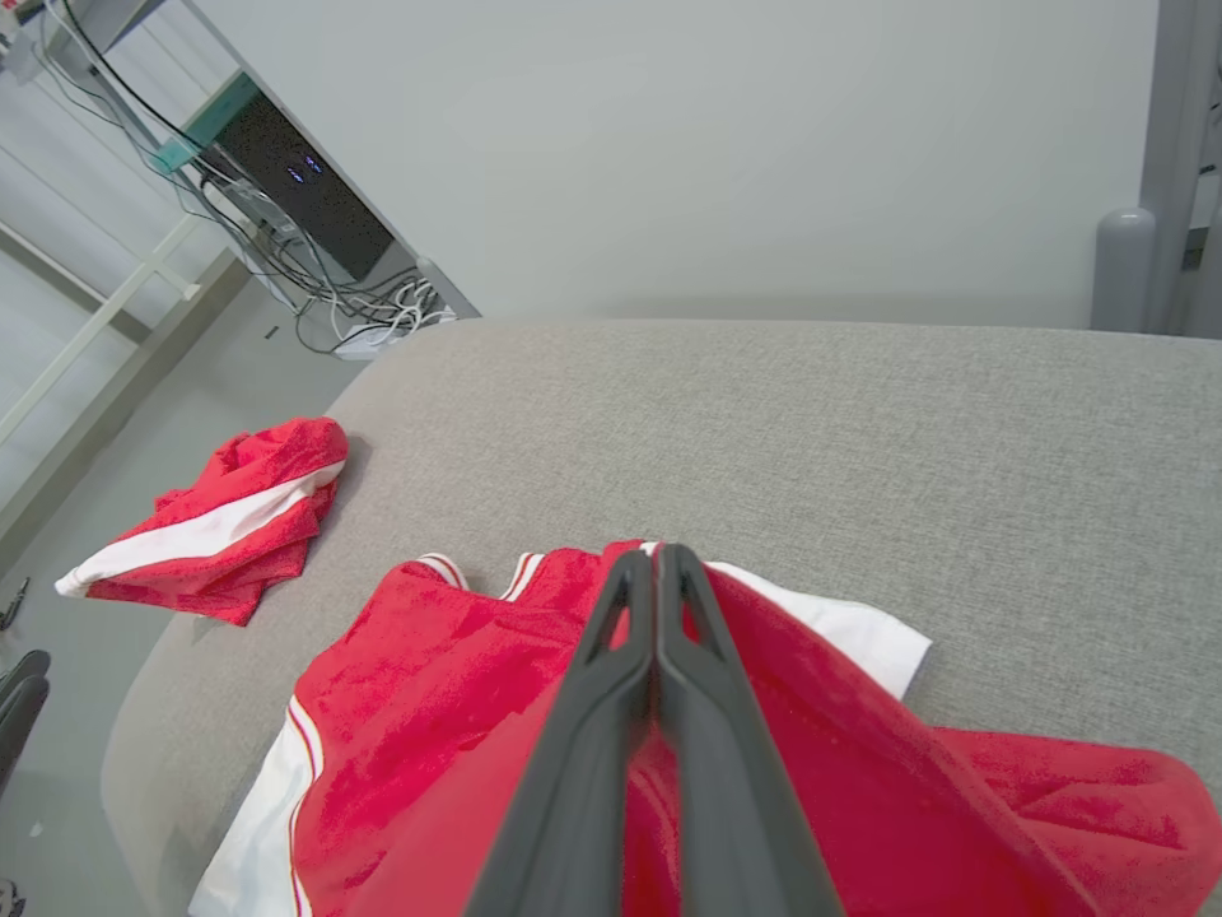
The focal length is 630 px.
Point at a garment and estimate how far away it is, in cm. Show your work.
Location: (220, 543)
Edge pixels: (183, 490), (264, 588)
Size in pixels = √((264 - 183)² + (588 - 490)²) = 127 px
Real size ≈ 9.2 cm
Distance = focal length × real size / size in pixels = 630 × 9.2 / 127 = 45.6 cm
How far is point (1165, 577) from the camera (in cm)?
22.7
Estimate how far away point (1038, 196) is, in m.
0.459
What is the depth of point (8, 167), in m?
1.682
